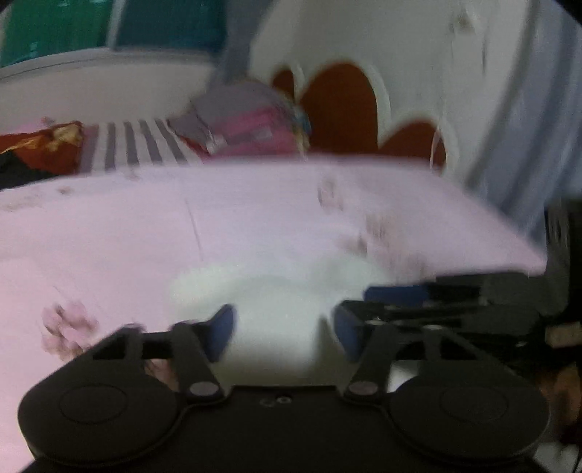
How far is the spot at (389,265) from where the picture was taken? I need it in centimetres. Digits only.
34

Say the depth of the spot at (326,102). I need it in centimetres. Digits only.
132

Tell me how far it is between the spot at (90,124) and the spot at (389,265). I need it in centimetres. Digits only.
175

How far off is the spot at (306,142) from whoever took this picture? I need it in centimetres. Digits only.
140

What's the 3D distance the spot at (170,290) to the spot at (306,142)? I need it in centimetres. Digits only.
136

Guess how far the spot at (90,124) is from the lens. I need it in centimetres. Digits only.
119

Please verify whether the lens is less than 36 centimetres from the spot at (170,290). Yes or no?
yes

